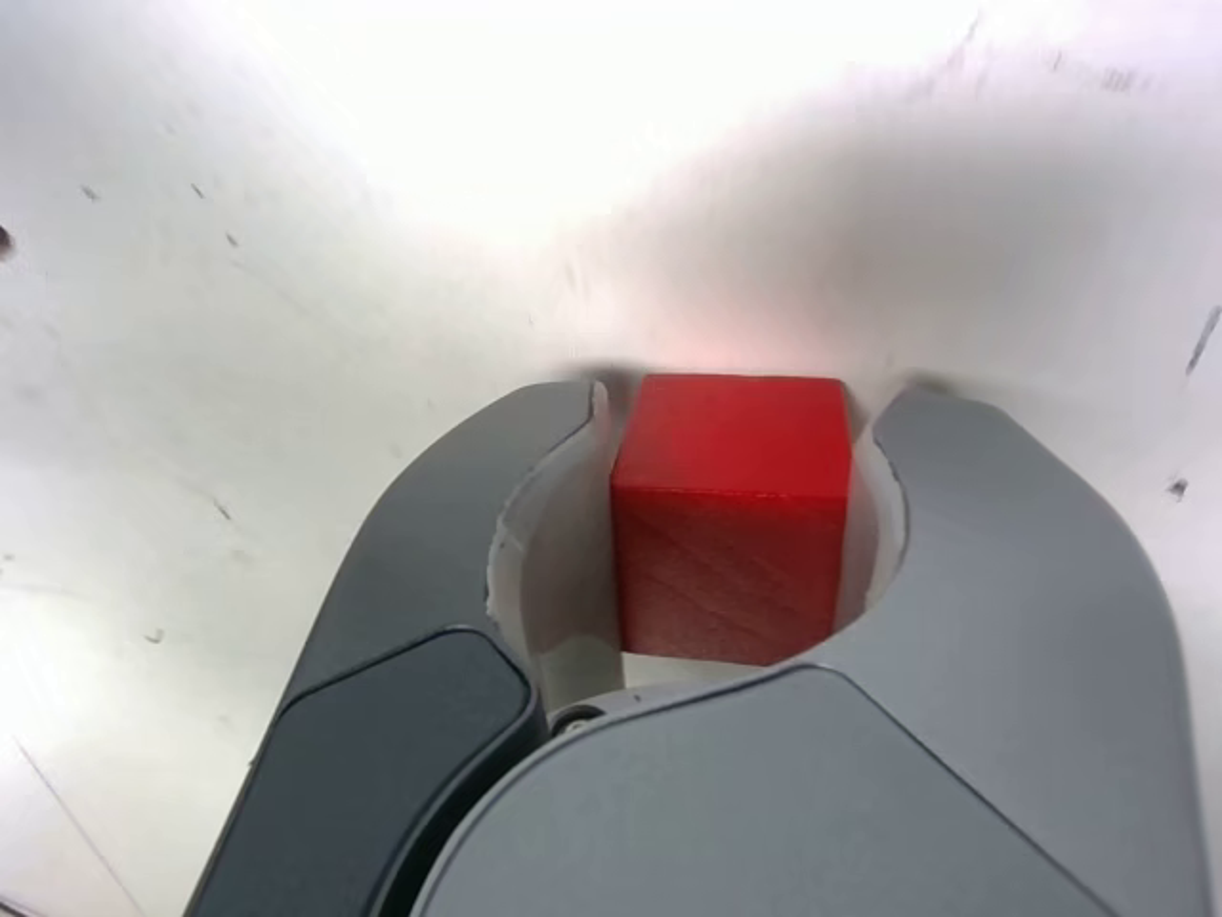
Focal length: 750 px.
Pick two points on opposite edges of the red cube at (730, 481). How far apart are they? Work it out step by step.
Real size ≈ 5.5 cm
Opposite edges: (724, 660), (734, 376)
Apparent size = √((734 - 724)² + (660 - 376)²) = 284 px
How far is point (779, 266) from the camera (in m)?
0.139
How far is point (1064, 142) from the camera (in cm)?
11.9
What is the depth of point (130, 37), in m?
0.142
